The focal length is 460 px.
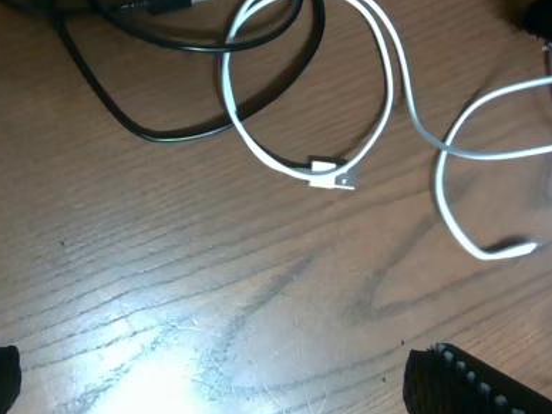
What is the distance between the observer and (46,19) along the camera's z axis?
20.3cm

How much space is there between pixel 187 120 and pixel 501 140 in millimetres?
197

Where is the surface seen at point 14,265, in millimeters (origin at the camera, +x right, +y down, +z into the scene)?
(-126, 28, 208)

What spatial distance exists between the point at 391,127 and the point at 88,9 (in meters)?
0.174

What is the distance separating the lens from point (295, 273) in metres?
0.263

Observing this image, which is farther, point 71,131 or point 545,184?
point 545,184

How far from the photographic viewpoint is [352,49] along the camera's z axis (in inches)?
10.29

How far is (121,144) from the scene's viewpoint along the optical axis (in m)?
0.221

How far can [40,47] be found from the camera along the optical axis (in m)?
0.203

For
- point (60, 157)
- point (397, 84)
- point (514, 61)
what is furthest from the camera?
point (514, 61)

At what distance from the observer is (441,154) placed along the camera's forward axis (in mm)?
290

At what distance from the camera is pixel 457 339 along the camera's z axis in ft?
1.014

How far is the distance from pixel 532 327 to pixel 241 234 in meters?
0.216

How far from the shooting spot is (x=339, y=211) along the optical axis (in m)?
0.269

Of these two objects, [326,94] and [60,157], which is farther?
[326,94]

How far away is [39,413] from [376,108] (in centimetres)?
24.3

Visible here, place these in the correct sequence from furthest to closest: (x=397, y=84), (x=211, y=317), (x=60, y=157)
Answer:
1. (x=397, y=84)
2. (x=211, y=317)
3. (x=60, y=157)

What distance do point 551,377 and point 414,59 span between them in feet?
0.783

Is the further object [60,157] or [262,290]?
[262,290]

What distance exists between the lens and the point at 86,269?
221 mm

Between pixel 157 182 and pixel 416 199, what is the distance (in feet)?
0.503

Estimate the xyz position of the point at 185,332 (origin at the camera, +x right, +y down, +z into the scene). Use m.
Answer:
(-0.049, 0.067, 0.243)

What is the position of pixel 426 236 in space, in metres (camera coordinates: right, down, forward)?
(0.089, 0.018, 0.292)
